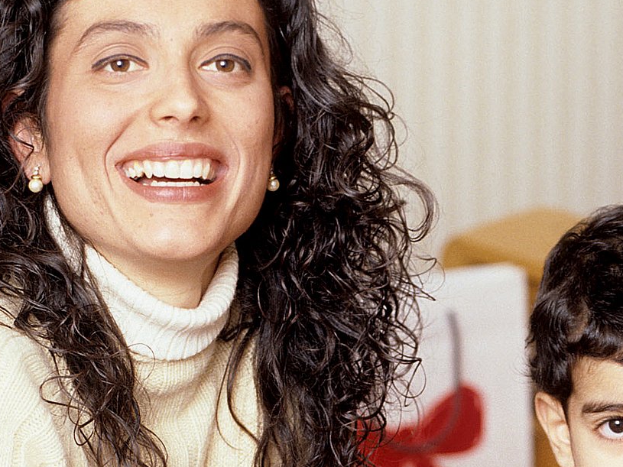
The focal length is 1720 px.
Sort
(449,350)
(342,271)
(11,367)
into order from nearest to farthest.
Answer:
(11,367) → (342,271) → (449,350)

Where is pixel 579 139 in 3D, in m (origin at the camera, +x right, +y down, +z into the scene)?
(0.49, -0.17, 3.13)

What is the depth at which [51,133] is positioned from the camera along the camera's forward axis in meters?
1.33

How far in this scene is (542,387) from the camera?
52.1 inches

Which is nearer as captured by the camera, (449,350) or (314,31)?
(314,31)

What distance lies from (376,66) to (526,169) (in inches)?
13.9

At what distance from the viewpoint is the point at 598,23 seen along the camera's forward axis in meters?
3.12

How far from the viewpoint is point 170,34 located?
4.27 feet

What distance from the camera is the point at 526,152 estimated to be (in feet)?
10.1

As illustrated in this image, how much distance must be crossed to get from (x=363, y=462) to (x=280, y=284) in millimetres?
180

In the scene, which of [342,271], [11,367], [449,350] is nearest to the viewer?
[11,367]

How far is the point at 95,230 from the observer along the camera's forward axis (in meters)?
1.32

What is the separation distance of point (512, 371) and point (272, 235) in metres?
0.96

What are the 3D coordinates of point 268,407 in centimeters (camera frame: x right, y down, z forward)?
(-4, 14, 144)

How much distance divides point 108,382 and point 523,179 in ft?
6.17

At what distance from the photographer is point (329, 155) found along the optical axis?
4.78ft

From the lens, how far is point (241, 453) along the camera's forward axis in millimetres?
1425

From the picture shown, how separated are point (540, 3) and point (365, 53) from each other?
1.17 feet

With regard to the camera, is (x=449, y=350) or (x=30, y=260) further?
(x=449, y=350)

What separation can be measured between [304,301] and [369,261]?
0.09m

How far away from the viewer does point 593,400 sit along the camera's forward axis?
124 centimetres

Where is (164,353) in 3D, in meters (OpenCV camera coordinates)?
(-0.11, 0.09, 1.34)
